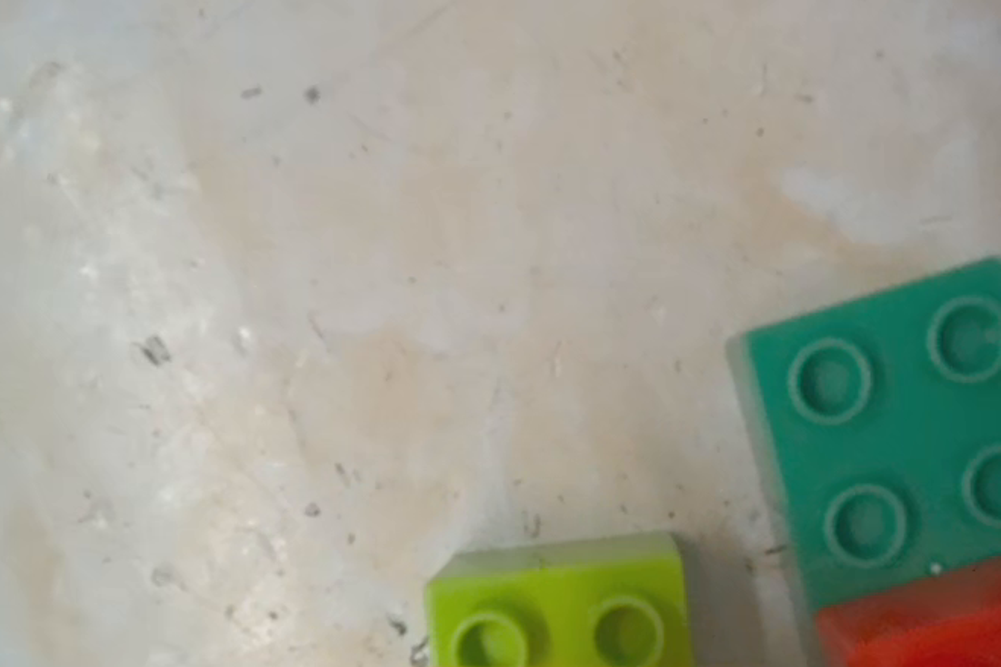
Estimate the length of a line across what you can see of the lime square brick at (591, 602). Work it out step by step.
Actual size ≈ 3.1 cm
Opposite edges: (424, 603), (686, 602)
Size in the image = √((686 - 424)² + (603 - 602)²) = 262 px
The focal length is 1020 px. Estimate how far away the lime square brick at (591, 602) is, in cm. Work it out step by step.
Depth = focal length × actual size / size in the image = 1020 × 3.1 / 262 = 12.1 cm
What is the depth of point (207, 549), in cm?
14.3
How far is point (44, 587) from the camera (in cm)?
14.5
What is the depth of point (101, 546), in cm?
14.4
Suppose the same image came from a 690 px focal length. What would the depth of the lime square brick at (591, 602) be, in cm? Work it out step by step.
Depth = focal length × actual size / size in the image = 690 × 3.1 / 262 = 8.2 cm
